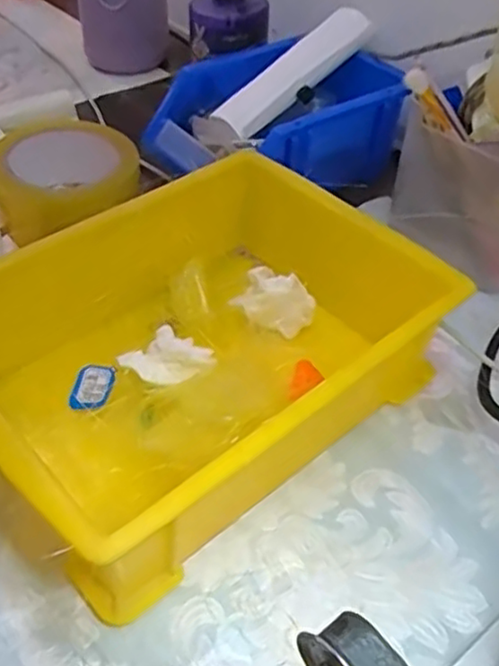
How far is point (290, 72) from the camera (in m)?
0.518
